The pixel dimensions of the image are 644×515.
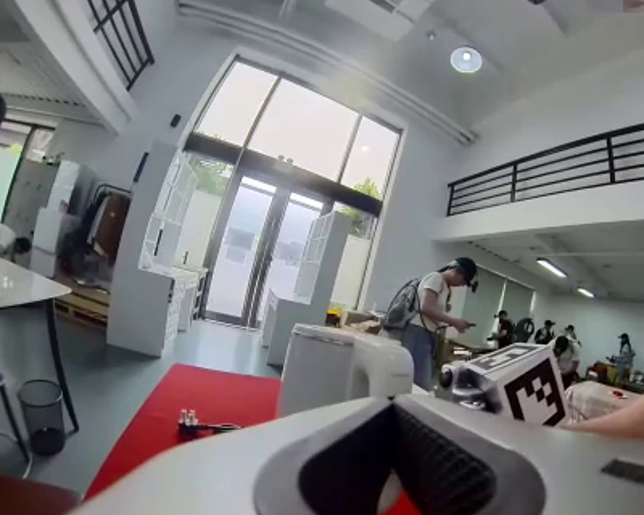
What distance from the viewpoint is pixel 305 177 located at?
3914 millimetres

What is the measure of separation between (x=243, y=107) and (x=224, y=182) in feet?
4.260

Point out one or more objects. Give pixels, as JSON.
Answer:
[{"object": "kettle", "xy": [330, 370]}]

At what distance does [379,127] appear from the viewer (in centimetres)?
427.6

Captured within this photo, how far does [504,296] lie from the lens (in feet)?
15.231

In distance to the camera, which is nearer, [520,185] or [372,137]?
[520,185]

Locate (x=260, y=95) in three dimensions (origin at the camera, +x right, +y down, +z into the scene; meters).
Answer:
(-1.127, -2.695, 3.792)

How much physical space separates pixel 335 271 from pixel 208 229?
2090 millimetres

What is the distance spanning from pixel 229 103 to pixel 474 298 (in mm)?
5942

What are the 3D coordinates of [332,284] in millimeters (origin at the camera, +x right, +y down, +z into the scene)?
(119, 312, 2865)

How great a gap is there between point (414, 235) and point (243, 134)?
10.925 ft

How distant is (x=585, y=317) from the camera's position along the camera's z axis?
11.518 ft

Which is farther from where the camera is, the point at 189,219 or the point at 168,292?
the point at 189,219

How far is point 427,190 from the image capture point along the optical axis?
13.899ft

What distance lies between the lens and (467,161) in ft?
13.446

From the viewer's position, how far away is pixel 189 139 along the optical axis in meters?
3.458

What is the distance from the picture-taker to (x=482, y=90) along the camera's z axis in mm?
3618

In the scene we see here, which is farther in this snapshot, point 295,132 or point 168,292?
point 295,132
